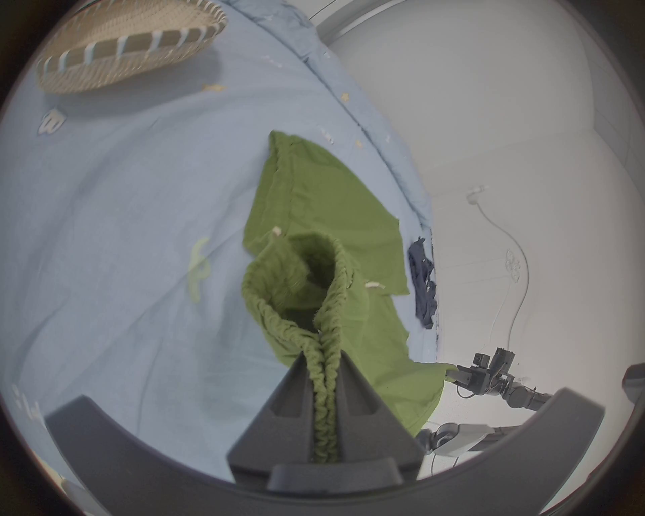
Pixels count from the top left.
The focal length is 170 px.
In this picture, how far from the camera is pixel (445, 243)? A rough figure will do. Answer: Around 1.15 m.
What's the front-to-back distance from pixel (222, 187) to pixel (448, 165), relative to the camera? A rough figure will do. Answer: Around 1.28 m.
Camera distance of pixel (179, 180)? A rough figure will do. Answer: Around 0.12 m.
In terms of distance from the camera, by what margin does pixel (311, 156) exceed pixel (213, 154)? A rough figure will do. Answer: Around 0.10 m.
